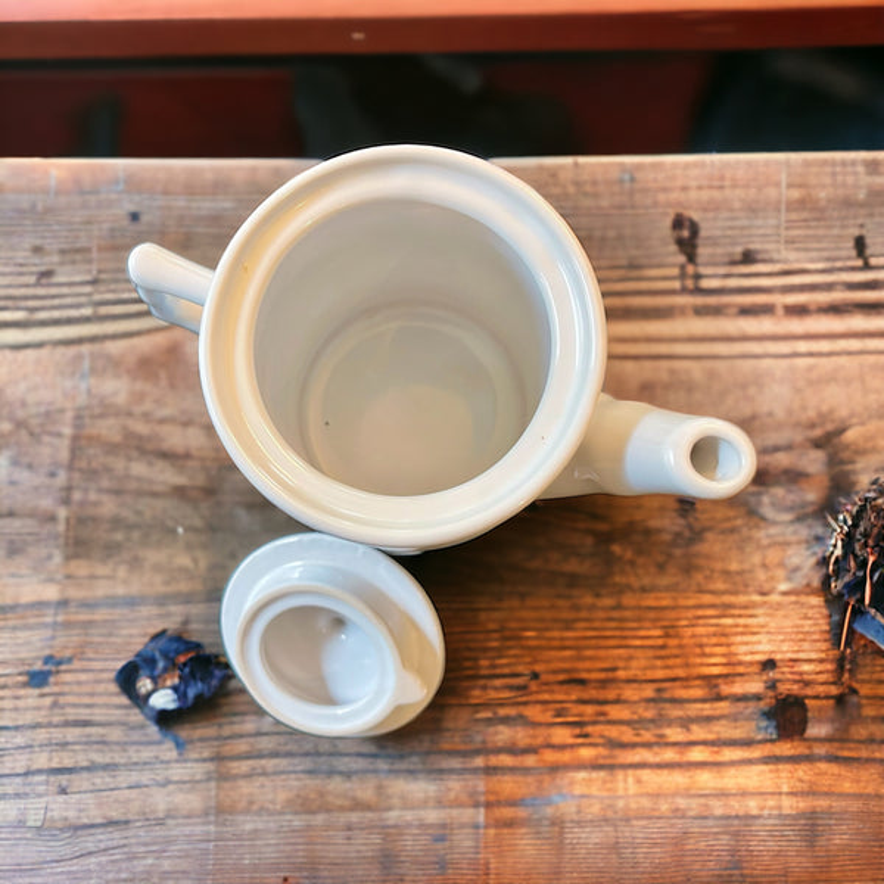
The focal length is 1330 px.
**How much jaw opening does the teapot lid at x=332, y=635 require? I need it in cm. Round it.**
My estimate is 7 cm.

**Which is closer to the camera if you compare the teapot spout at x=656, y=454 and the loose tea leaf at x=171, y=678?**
The teapot spout, by the look of it.

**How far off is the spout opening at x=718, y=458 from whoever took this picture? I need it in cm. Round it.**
37 cm.

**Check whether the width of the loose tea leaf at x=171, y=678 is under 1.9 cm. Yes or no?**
No

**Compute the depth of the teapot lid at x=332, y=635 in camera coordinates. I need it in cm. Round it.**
That's 43 cm.

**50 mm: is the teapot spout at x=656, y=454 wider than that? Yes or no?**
No

